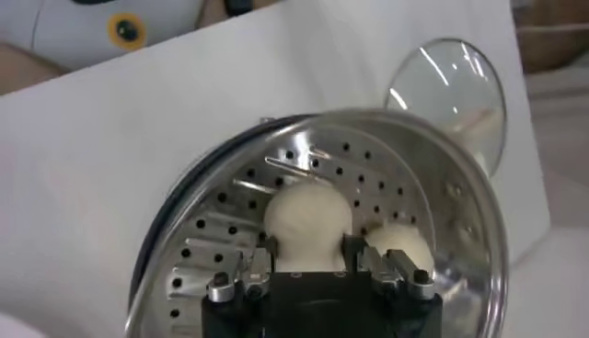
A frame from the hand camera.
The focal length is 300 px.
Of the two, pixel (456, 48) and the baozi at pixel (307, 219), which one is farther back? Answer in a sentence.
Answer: Pixel (456, 48) sits farther back.
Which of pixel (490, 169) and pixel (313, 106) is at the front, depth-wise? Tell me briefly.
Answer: Looks like pixel (313, 106).
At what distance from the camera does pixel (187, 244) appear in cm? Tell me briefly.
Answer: Estimated at 21.8 cm.
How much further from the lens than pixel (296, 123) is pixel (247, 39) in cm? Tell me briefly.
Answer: Roughly 17.5 cm farther from the camera.
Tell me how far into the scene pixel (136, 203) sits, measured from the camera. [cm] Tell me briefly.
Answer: Close to 33.9 cm.
